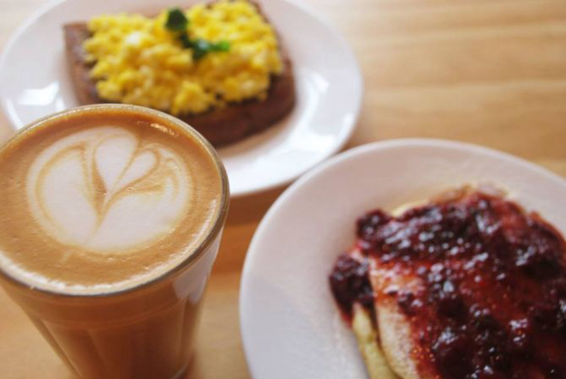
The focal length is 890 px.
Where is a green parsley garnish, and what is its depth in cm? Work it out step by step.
Position in the image: (188, 43)
Opposite edges: (167, 17), (227, 51)
Size in pixels = sqrt((227 - 167)^2 + (51 - 17)^2) = 69 px
Actual size ≈ 3.5 cm
Distance from the camera = focal length * actual size / size in pixels = 890 * 3.5 / 69 = 45.1 cm
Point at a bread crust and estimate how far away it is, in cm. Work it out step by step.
Position in the image: (204, 122)
Opposite edges: (68, 65), (283, 117)
Size in pixels = sqrt((283 - 68)^2 + (117 - 65)^2) = 221 px
Actual size ≈ 11.3 cm
Distance from the camera = focal length * actual size / size in pixels = 890 * 11.3 / 221 = 45.5 cm
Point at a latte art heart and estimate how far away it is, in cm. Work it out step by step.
Position in the image: (107, 189)
Opposite edges: (26, 188), (189, 193)
Size in pixels = sqrt((189 - 26)^2 + (193 - 188)^2) = 163 px
Actual size ≈ 5.8 cm
Distance from the camera = focal length * actual size / size in pixels = 890 * 5.8 / 163 = 31.7 cm
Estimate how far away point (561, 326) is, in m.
0.35
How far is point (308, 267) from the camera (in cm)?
37.8
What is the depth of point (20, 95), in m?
0.43
